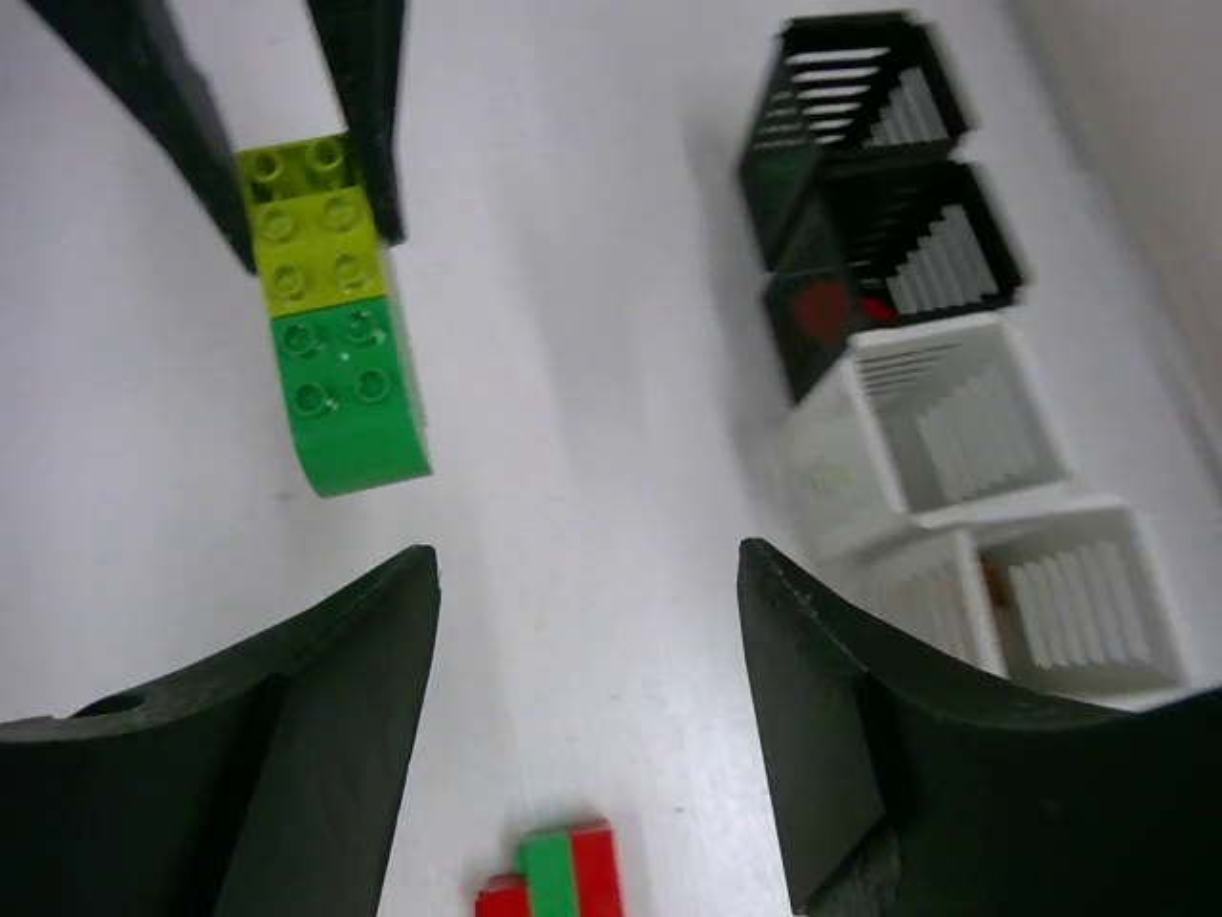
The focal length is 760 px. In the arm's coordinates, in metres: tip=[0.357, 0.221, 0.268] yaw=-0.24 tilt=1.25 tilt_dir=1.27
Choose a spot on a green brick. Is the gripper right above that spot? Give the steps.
Green brick: at (545, 858)
Spot straight below the gripper: (526, 679)
Offset right in the image ≈ 0.008 m
Offset up in the image ≈ -0.076 m
Image right, in the arm's axes = (cos(yaw), sin(yaw)) = (cos(-0.24), sin(-0.24)) = (0.971, -0.238)
Image up, in the arm's axes = (-sin(yaw), cos(yaw)) = (0.238, 0.971)
Move = offset right * image right + offset up * image up = 0.008 * (0.971, -0.238) + (-0.076) * (0.238, 0.971) = (-0.010, -0.076) m
Target = tip + move = (0.357, 0.221) + (-0.010, -0.076) = (0.347, 0.145) m
Distance to move = sqrt((-0.010)^2 + (-0.076)^2) = 0.077 m
Lined up (within 0.02 m)? 0.077 >= 0.02, so no
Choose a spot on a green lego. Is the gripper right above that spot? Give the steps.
Green lego: at (340, 354)
Spot straight below the gripper: (526, 679)
Offset right in the image ≈ -0.061 m
Offset up in the image ≈ 0.063 m
Image right, in the arm's axes = (cos(yaw), sin(yaw)) = (cos(-0.24), sin(-0.24)) = (0.971, -0.238)
Image up, in the arm's axes = (-sin(yaw), cos(yaw)) = (0.238, 0.971)
Move = offset right * image right + offset up * image up = -0.061 * (0.971, -0.238) + 0.063 * (0.238, 0.971) = (-0.044, 0.076) m
Target = tip + move = (0.357, 0.221) + (-0.044, 0.076) = (0.313, 0.297) m
Distance to move = sqrt((-0.044)^2 + 0.076^2) = 0.088 m
Lined up (within 0.02 m)? 0.088 >= 0.02, so no
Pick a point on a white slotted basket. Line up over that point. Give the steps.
White slotted basket: at (923, 434)
Spot straight below the gripper: (526, 679)
Offset right in the image ≈ 0.208 m
Offset up in the image ≈ 0.124 m
Image right, in the arm's axes = (cos(yaw), sin(yaw)) = (cos(-0.24), sin(-0.24)) = (0.971, -0.238)
Image up, in the arm's axes = (-sin(yaw), cos(yaw)) = (0.238, 0.971)
Move = offset right * image right + offset up * image up = 0.208 * (0.971, -0.238) + 0.124 * (0.238, 0.971) = (0.231, 0.071) m
Target = tip + move = (0.357, 0.221) + (0.231, 0.071) = (0.588, 0.292) m
Distance to move = sqrt(0.231^2 + 0.071^2) = 0.242 m
Lined up before moving (within 0.02 m)? 0.242 >= 0.02, so no
